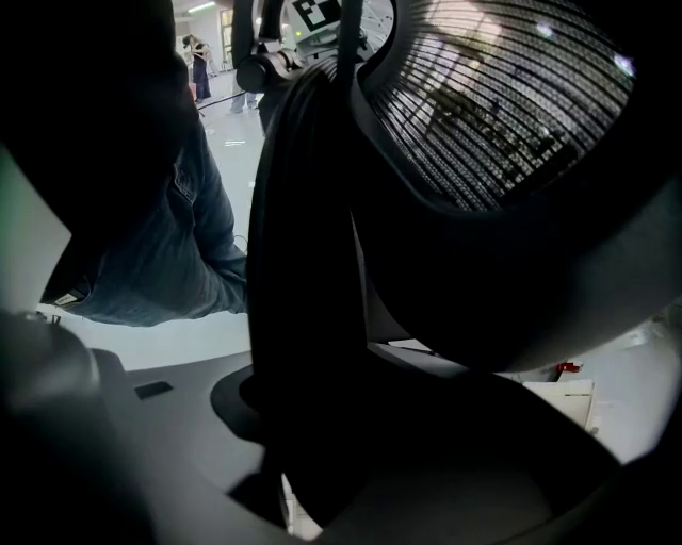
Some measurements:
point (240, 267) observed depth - 773 mm.
